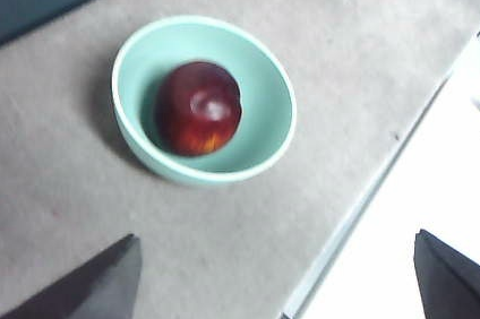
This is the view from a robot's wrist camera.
Would the hand remain short of the red apple following a 9cm forward move along its axis? Answer: Yes.
Along the line the hand is pointing, how far ahead of the fingertips does the bowl at <173, 42> lie? Answer: Approx. 25.3cm.
What's the left-right separation from the fingertips to the bowl at <173, 42>? Answer: 7.5cm to the left.
left or right of the jaws: the red apple Answer: Left.
